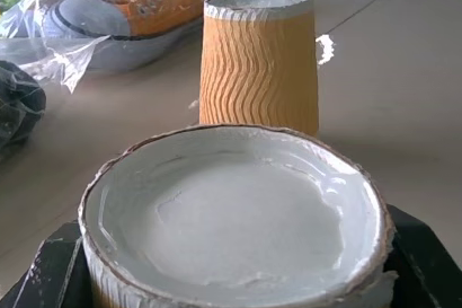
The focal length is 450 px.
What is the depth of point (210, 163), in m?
0.090
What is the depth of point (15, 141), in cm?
26.9
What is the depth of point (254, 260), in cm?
6.8
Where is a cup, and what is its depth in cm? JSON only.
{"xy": [237, 296], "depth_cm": 6.1}
